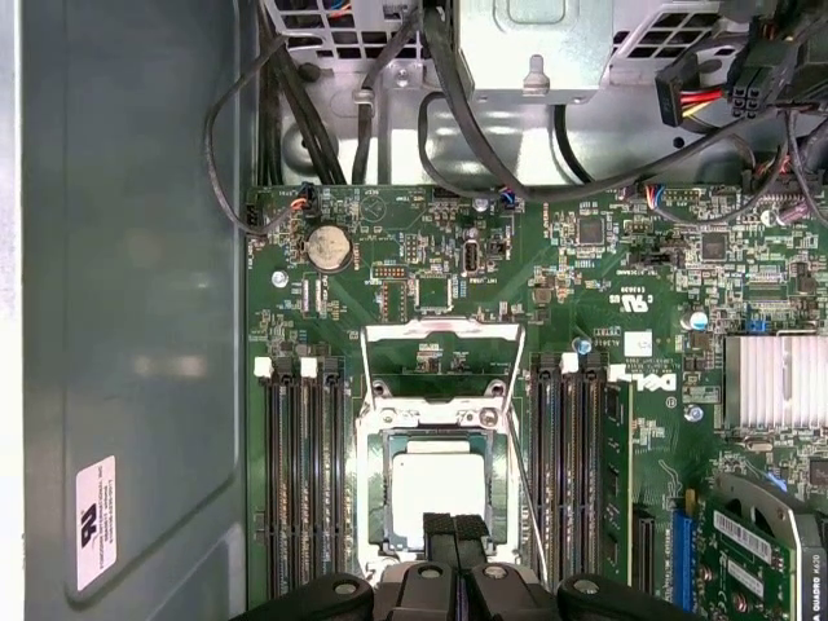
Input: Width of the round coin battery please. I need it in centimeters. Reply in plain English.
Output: About 2.1 centimetres across.
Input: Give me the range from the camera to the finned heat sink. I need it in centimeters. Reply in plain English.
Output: It's about 22.9 centimetres away.
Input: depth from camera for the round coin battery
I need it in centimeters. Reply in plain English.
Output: Maybe 23.6 centimetres.
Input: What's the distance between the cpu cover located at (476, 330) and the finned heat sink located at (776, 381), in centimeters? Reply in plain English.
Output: Approximately 13.8 centimetres.
